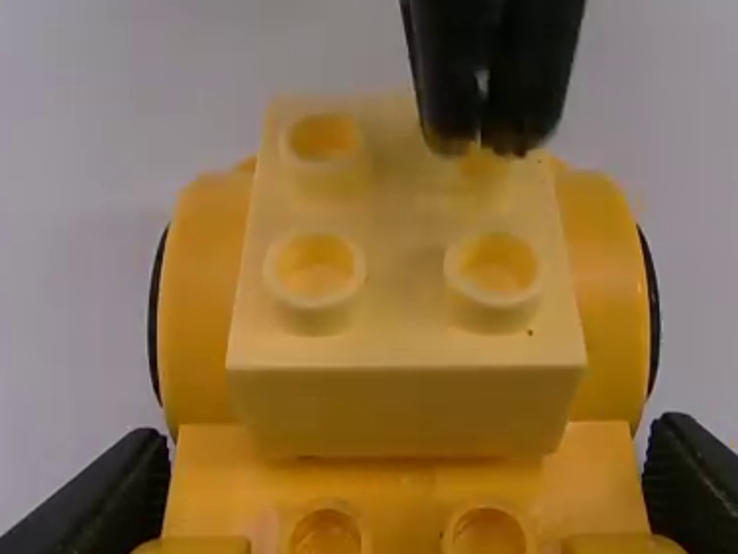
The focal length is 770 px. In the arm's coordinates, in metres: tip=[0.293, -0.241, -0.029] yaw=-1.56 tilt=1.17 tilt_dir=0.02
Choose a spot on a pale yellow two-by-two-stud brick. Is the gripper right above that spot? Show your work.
Pale yellow two-by-two-stud brick: pixel (405, 346)
Spot straight below the gripper: (405, 466)
Error right in the image: about 0.001 m
Error up in the image: about 0.001 m
Image right, in the arm's axes = (cos(yaw), sin(yaw)) = (cos(-1.56), sin(-1.56)) = (0.011, -1.000)
Image up, in the arm's axes = (-sin(yaw), cos(yaw)) = (1.000, 0.011)
Move = error right * image right + error up * image up = 0.001 * (0.011, -1.000) + 0.001 * (1.000, 0.011) = (0.001, -0.001) m
Target = tip + move = (0.293, -0.241) + (0.001, -0.001) = (0.294, -0.242) m
Length of the move = sqrt(0.001^2 + (-0.001)^2) = 0.001 m
Lined up (within 0.02 m)? 0.001 < 0.02, so yes
